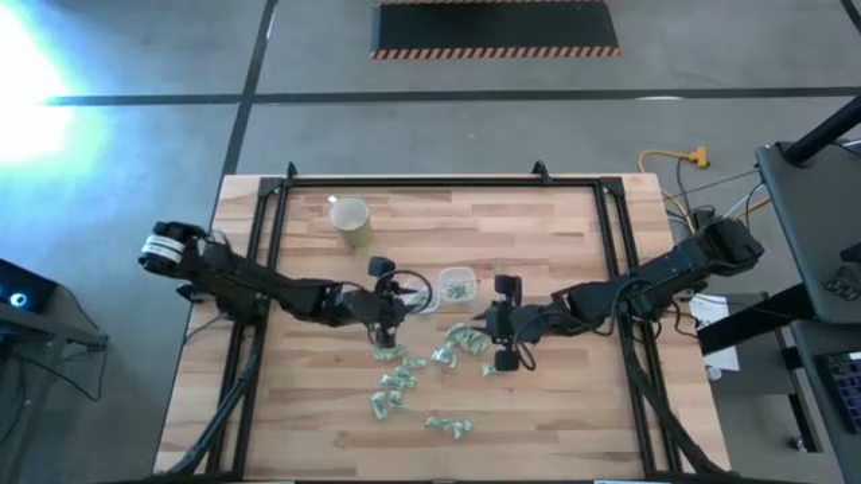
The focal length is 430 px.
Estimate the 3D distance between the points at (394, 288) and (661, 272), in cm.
49.3
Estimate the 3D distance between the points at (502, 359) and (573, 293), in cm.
18.6
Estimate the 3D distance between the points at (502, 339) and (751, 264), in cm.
41.2
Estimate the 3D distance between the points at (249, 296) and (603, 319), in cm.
70.9
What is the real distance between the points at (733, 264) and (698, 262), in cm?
7.0
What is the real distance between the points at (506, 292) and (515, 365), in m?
0.142
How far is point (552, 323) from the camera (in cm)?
72.7
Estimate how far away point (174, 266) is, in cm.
69.4
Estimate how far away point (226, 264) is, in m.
0.699
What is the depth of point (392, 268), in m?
0.874
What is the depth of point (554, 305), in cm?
75.7
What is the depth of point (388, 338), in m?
0.884
